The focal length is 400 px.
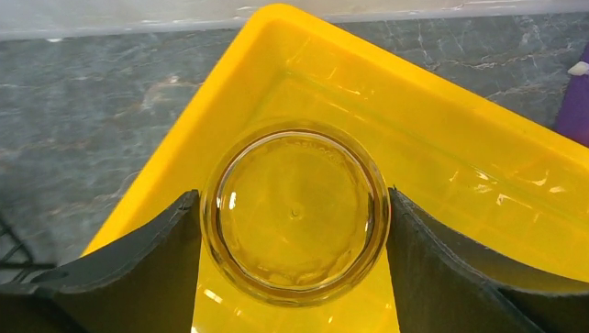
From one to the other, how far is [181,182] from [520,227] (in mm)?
216

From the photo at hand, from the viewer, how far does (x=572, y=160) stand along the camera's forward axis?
8.08 inches

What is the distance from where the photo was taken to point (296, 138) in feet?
0.458

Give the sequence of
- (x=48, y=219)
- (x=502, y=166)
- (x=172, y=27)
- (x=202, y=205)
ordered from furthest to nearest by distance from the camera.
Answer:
1. (x=172, y=27)
2. (x=48, y=219)
3. (x=502, y=166)
4. (x=202, y=205)

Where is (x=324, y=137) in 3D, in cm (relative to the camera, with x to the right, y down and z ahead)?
(1.1, -1.0, 14.0)

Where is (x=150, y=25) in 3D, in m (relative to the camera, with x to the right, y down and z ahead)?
(-0.115, -0.113, 0.314)

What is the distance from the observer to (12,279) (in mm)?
263

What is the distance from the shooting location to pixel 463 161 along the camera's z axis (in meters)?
0.262

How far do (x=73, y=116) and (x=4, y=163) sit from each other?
0.195ft

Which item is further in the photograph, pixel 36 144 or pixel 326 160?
pixel 36 144

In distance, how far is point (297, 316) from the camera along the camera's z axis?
0.250 meters

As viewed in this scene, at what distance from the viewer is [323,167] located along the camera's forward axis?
0.142 m

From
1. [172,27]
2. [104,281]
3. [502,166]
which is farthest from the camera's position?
[172,27]

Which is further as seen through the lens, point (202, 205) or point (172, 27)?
point (172, 27)

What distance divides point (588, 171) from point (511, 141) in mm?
40

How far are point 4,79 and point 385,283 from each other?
0.327 m

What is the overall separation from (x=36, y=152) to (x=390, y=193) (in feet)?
0.893

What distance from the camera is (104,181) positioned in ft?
0.932

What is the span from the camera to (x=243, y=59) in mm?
235

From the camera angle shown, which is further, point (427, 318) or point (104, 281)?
point (427, 318)

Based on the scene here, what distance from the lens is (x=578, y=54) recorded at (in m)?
0.286

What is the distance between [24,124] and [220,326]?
212mm

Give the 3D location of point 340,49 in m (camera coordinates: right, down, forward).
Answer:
(0.027, -0.069, 0.231)
